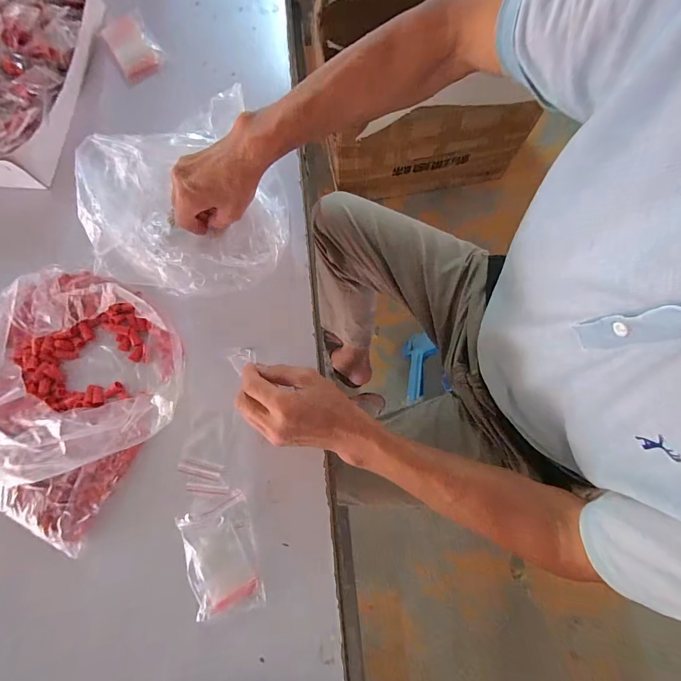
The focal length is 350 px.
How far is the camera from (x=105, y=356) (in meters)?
0.43

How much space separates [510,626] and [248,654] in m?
1.14

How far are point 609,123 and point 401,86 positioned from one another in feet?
0.64

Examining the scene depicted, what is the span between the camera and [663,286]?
8.04 inches

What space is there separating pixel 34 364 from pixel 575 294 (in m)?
0.59

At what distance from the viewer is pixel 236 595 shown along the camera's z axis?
0.36 metres

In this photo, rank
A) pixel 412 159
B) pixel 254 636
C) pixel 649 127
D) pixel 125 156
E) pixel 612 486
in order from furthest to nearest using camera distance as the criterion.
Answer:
1. pixel 412 159
2. pixel 125 156
3. pixel 254 636
4. pixel 612 486
5. pixel 649 127

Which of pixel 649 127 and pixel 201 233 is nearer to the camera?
pixel 649 127

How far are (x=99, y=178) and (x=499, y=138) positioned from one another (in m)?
1.16

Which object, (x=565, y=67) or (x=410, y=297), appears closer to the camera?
(x=565, y=67)

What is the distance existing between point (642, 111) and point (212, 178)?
0.36 m

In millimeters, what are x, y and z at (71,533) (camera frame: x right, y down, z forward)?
(-290, 208, 374)

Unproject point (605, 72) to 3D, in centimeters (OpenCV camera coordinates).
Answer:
(18.4, -18.5, 24.0)

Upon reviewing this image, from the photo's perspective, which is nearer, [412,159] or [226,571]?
[226,571]

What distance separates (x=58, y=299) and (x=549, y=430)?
0.59 m

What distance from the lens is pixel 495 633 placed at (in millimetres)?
1095

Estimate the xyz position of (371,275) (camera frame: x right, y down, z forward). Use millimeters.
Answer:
(58, -123, 654)

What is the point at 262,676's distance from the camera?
0.35m

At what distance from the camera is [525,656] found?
107.7 centimetres

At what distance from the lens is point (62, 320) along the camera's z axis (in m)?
0.41

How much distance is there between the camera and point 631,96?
228 mm

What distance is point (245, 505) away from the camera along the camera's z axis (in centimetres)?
38.3

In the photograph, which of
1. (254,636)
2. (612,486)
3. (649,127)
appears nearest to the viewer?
(649,127)
